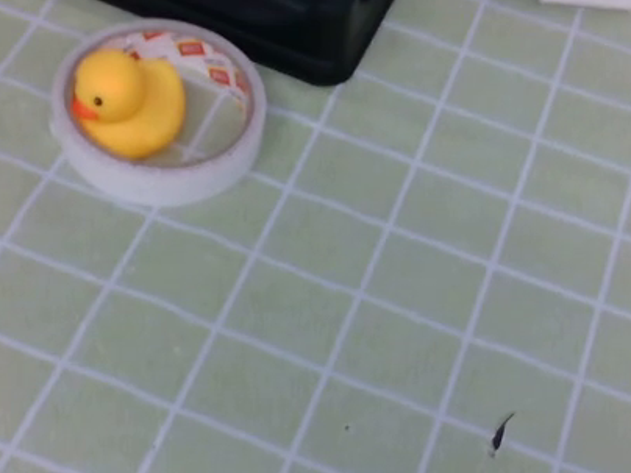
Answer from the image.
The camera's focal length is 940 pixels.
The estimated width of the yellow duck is 5.0 cm.
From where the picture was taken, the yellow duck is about 39.5 cm away.
